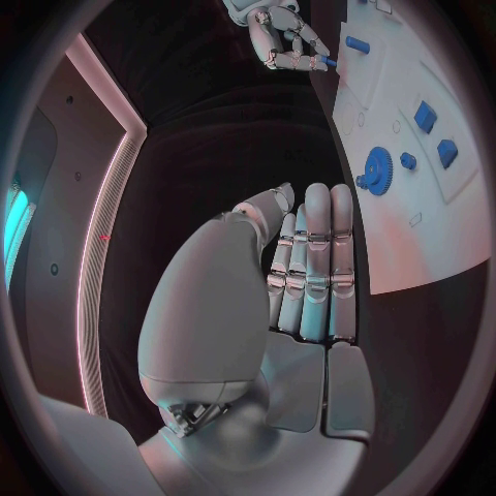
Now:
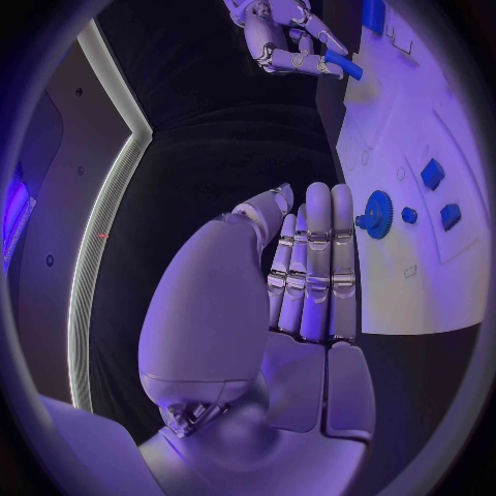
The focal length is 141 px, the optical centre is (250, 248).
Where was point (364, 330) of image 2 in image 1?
[373, 292]
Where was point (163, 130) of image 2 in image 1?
[157, 125]
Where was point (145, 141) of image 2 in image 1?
[140, 138]
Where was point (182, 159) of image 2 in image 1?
[179, 150]
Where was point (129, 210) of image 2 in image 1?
[130, 207]
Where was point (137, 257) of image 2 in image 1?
[141, 252]
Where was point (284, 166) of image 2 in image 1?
[282, 145]
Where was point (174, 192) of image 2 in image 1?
[173, 183]
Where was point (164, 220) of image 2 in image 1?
[165, 211]
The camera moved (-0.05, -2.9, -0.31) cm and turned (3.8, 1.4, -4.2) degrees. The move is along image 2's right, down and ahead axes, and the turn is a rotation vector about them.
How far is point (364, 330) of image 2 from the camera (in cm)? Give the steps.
Match in image 1: (373, 292)
Lens distortion: too large to triangulate
Depth by eye ≈ 18.6 cm
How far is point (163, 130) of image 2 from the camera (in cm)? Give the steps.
Match in image 1: (157, 125)
Lens distortion: too large to triangulate
Depth by eye ≈ 110.5 cm
